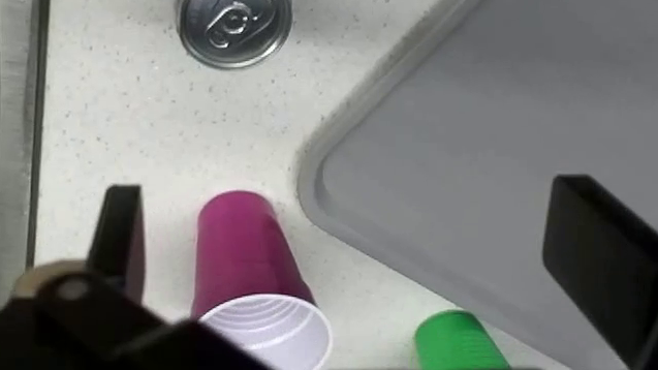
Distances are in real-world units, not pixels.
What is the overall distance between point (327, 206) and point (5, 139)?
23.3cm

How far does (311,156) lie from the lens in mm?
526

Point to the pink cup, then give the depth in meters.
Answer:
(247, 248), 0.495 meters

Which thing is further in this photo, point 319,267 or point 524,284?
point 524,284

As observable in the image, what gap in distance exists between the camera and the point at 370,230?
23.17 inches

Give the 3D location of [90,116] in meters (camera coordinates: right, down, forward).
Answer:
(-0.156, -0.045, 0.480)

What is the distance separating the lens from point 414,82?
1.696 ft

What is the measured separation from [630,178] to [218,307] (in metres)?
0.335

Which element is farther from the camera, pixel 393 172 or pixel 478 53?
pixel 393 172

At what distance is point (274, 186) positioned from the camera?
54.4 cm

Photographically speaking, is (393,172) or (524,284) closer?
(393,172)

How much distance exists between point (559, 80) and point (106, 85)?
30.3 centimetres

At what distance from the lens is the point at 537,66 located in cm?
53.1

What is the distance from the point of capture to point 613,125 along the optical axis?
0.575 metres

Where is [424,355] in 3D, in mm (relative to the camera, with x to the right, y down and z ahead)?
(76, 140, 660)

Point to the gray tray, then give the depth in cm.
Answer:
(590, 114), 56.4 cm

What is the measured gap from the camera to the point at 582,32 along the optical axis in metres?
0.521

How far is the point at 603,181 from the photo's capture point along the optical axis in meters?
0.606

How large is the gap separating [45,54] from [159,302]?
22.7 centimetres
